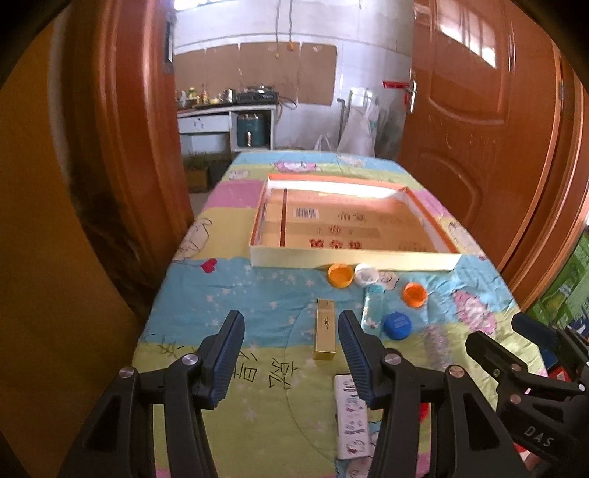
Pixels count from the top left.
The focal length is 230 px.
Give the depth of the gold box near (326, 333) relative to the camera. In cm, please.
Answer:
about 19.8 centimetres
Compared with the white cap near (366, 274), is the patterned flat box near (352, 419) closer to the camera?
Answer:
yep
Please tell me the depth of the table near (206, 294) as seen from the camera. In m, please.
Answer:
about 0.239 metres
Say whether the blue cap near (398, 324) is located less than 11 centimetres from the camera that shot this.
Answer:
nope
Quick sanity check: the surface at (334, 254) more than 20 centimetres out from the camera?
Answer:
yep
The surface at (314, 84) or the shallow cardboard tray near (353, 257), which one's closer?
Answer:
the shallow cardboard tray near (353, 257)
